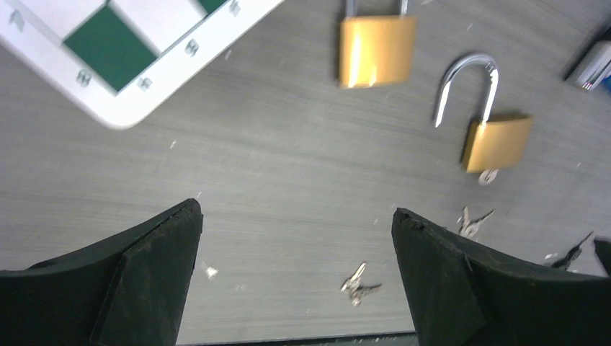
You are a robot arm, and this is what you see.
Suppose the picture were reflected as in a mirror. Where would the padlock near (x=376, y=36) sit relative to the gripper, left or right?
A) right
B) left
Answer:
B
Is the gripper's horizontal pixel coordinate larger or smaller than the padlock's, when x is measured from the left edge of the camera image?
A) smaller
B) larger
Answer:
A
